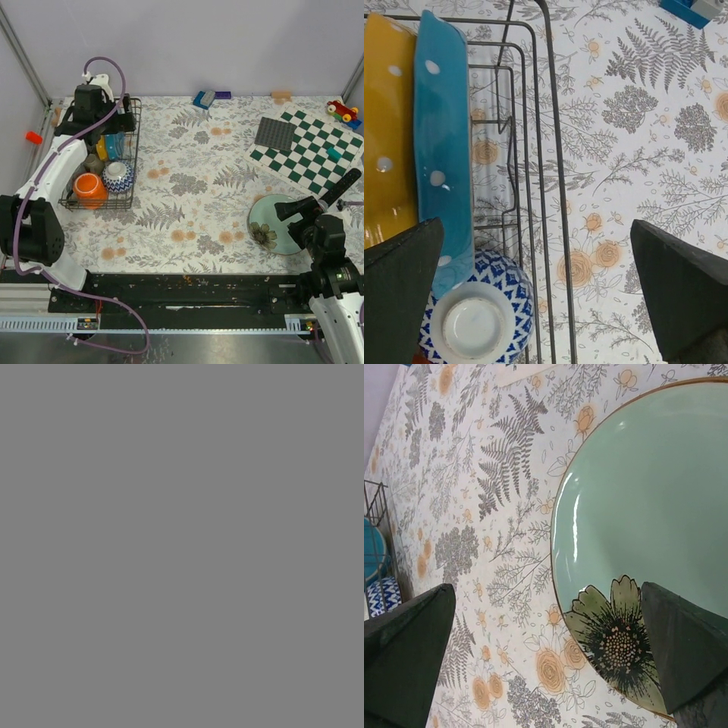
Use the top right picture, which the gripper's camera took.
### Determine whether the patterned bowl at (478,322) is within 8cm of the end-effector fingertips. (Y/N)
N.

